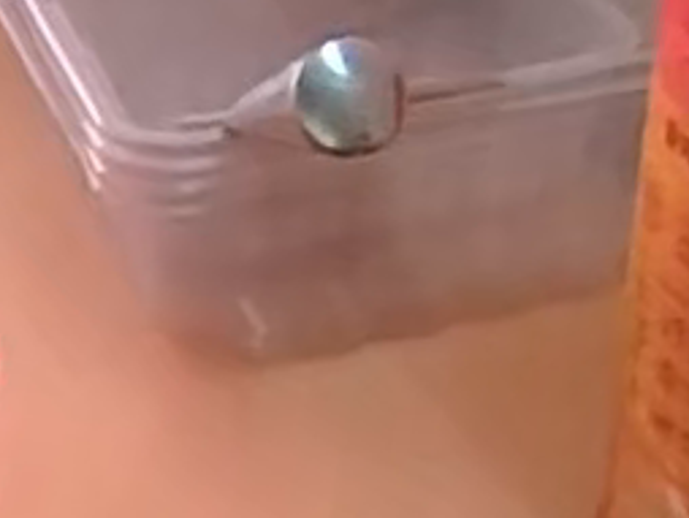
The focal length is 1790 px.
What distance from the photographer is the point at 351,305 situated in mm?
690

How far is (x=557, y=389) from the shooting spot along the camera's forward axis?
0.702 meters

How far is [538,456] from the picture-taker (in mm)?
703

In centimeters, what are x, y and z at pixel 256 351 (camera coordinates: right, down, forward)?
(-3.2, 3.4, 67.4)

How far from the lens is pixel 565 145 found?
29.32 inches

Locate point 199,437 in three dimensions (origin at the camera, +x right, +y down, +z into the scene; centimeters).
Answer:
(-5.2, 6.4, 65.8)

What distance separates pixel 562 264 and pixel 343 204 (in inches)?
3.70

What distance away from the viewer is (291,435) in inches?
25.77

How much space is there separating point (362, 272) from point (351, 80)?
0.239 m

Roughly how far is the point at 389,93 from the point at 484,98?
137 mm

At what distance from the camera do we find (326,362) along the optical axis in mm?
674

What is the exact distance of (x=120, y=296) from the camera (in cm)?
70.5

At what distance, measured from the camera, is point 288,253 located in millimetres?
714

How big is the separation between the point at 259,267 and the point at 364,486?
119mm

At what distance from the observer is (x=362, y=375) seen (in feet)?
2.214

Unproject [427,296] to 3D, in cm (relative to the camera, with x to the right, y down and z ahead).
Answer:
(3.3, 1.5, 70.8)

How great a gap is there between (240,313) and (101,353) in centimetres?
5.5
